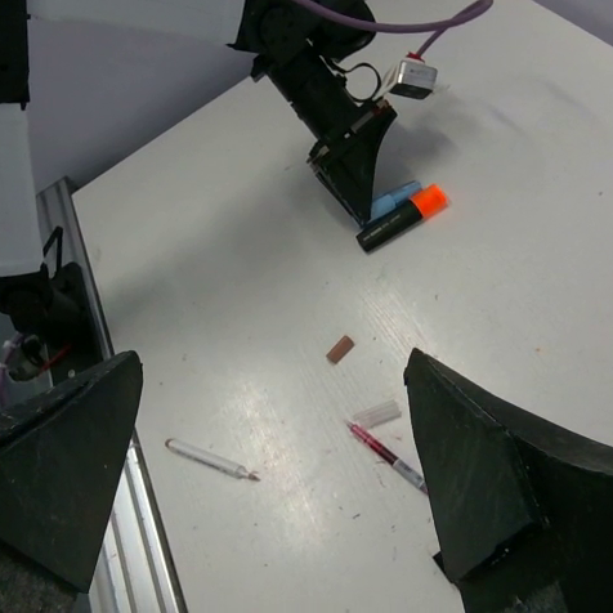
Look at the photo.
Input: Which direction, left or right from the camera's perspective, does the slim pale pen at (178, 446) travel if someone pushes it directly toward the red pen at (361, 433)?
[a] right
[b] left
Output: a
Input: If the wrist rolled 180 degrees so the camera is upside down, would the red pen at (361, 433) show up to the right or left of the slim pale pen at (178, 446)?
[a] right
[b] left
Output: b
